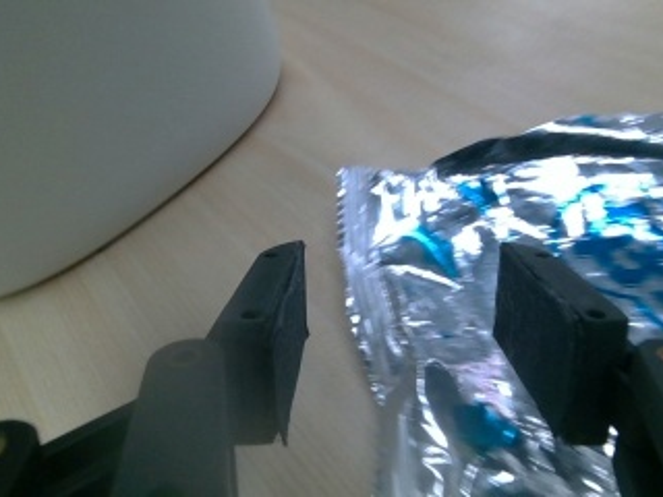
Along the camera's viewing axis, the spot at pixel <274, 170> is 6.9 inches out.
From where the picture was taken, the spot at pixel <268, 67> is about 7.2 inches away.
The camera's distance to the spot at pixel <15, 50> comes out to 4.7 inches.
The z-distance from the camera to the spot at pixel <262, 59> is 7.0 inches.
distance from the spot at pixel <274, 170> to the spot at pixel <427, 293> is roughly 3.4 inches
